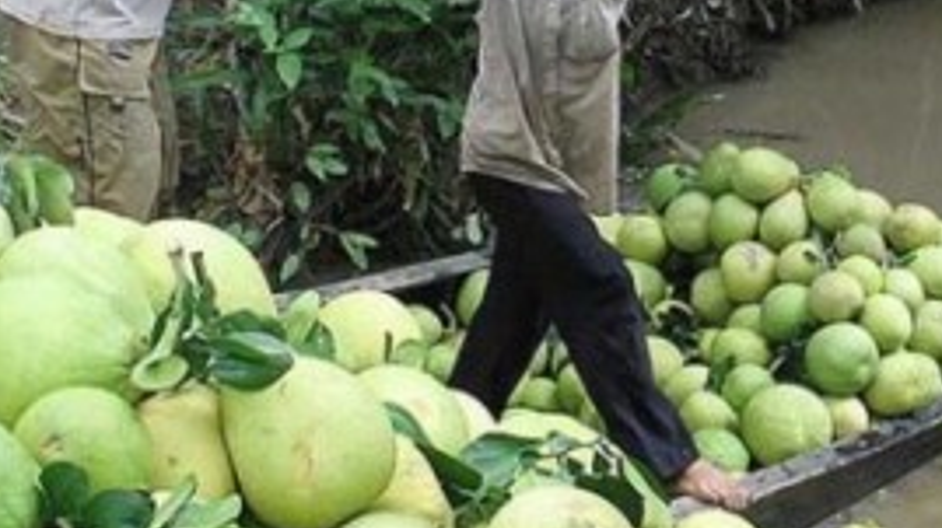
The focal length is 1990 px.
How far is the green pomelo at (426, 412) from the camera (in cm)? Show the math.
Edge pixels: (370, 367), (466, 445)
True span ≈ 12.2 cm
Apparent span = √((466 - 370)² + (445 - 367)²) = 124 px
Depth = focal length × true span / apparent span = 1990 × 12.2 / 124 = 195.8 cm
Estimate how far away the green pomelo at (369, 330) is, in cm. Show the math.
Edge pixels: (336, 357), (416, 320)
True span ≈ 10.6 cm
Apparent span = √((416 - 336)² + (357 - 320)²) = 88 px
Depth = focal length × true span / apparent span = 1990 × 10.6 / 88 = 239.7 cm
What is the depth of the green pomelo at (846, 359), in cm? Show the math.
Edge pixels: (802, 359), (880, 359)
True span ≈ 17.1 cm
Apparent span = 880 - 802 = 78 px
Depth = focal length × true span / apparent span = 1990 × 17.1 / 78 = 436.3 cm
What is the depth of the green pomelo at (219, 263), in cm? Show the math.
Edge pixels: (125, 248), (275, 312)
True span ≈ 16.5 cm
Apparent span = √((275 - 125)² + (312 - 248)²) = 163 px
Depth = focal length × true span / apparent span = 1990 × 16.5 / 163 = 201.4 cm
